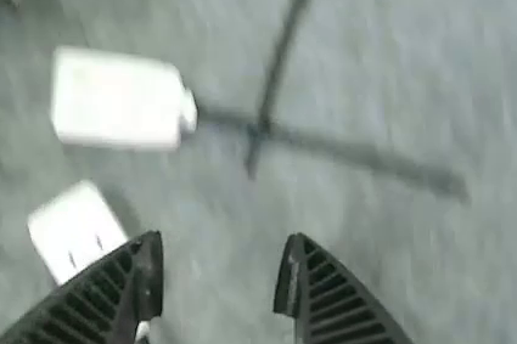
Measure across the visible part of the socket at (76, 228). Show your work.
Actual span ≈ 3.1 cm
Edge pixels: (37, 253), (110, 208)
Span in the image = √((110 - 37)² + (253 - 208)²) = 86 px
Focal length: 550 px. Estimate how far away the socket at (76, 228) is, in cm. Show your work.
Depth = focal length · actual span / span in the image = 550 · 3.1 / 86 = 19.8 cm
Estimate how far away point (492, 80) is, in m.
0.27
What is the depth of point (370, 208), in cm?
25.7
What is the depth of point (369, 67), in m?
0.26
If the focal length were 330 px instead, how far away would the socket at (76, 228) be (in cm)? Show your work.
Depth = focal length · actual span / span in the image = 330 · 3.1 / 86 = 11.9 cm
